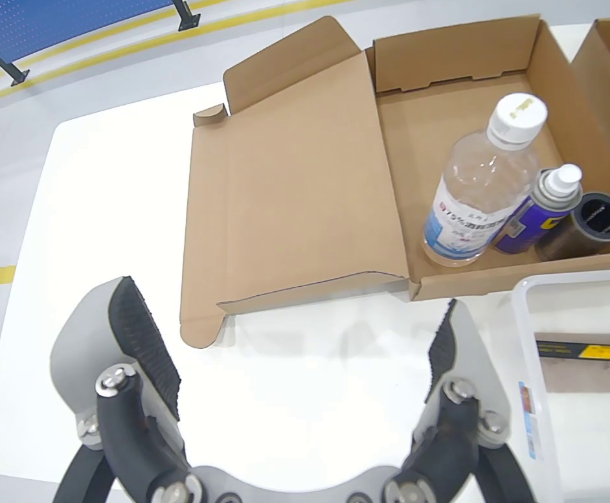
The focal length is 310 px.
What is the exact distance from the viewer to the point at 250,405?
12.86 inches

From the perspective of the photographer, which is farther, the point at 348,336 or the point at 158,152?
the point at 158,152

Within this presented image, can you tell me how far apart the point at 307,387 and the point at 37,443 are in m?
0.368

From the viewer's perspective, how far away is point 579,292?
30.9cm

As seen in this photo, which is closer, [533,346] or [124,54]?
[533,346]

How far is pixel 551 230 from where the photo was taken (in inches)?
11.84

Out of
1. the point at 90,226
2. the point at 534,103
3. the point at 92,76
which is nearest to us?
the point at 534,103

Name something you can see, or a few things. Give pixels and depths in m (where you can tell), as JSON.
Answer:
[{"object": "spray can", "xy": [533, 212], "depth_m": 0.271}, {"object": "upright clear bottle", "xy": [482, 199]}, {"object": "clear bin", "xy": [528, 335]}, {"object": "black cylinder", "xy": [598, 221], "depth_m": 0.278}]

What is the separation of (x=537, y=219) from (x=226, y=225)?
13.23 inches

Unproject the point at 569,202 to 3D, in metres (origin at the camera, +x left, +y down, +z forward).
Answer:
(-0.221, -0.041, 0.255)

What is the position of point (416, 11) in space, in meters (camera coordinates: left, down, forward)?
(-0.584, -1.257, 1.716)

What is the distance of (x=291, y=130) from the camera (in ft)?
1.371

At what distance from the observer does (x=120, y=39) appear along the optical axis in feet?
7.150

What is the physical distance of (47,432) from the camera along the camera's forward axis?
1.175 feet

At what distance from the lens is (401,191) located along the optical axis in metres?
0.396

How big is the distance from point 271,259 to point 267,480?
9.41 inches

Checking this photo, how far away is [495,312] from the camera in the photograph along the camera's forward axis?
318mm
